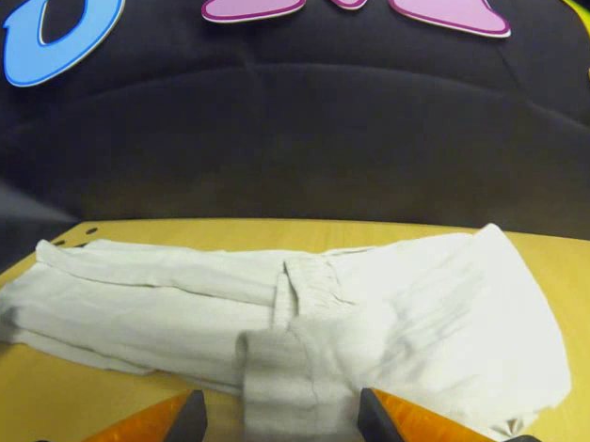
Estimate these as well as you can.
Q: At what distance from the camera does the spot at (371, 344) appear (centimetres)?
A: It's 17.0 cm away.
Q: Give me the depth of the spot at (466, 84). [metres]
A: Looks like 0.291 m.
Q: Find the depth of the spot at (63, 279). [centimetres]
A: Depth: 31.3 cm.
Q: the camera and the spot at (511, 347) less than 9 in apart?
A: yes
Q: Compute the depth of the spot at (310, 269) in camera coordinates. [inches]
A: Estimated at 10.6 in.
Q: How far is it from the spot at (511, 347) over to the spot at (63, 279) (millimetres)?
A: Around 484 mm, point to point.
